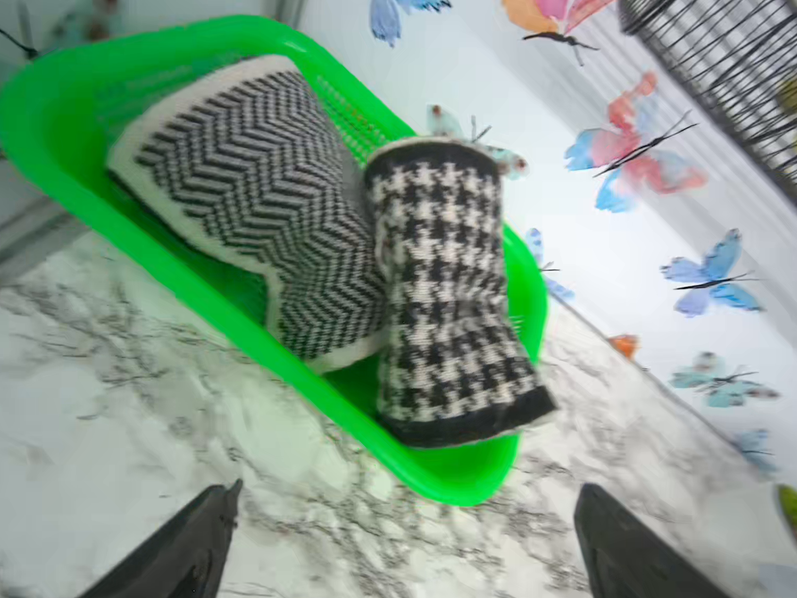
### quick one: wrist camera frame, up or down for the fingers to point at the green basket at column 54, row 143
Format: JSON
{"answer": "up"}

### Say whether the green basket at column 54, row 143 is left of the gripper. Format: JSON
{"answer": true}

### The green basket at column 54, row 143: still ahead of the fingertips after they advance 36 centimetres in the direction they face? Format: JSON
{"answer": false}

